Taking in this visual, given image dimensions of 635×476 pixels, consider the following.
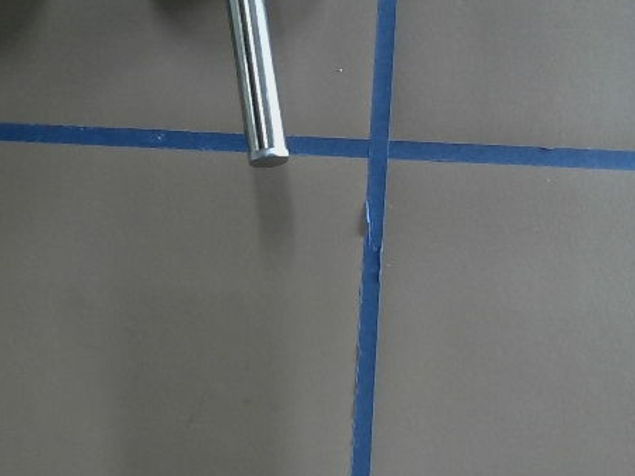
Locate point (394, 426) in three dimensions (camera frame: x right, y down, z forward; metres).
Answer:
(0.041, 0.099, 0.343)

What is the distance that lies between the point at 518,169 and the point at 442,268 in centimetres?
6.6

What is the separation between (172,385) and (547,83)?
25.6cm

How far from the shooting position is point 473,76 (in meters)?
0.345

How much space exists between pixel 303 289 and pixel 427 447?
0.106 meters

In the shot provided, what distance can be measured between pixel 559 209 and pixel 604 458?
5.22 inches

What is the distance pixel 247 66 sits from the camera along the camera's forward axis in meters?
0.300

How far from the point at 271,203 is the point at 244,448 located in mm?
131

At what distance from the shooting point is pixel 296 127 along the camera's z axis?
13.78 inches

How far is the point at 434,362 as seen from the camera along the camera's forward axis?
1.123 feet

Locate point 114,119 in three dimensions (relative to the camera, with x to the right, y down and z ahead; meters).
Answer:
(-0.110, -0.064, 0.356)

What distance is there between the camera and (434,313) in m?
0.343

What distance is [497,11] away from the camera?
345 mm

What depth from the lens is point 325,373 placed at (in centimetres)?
34.6

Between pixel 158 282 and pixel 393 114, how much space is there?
0.155 m

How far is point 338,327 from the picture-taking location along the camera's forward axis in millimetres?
346

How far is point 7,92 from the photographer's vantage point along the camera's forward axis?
36.0 cm

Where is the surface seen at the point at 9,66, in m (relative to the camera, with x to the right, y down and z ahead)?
(-0.168, -0.093, 0.360)
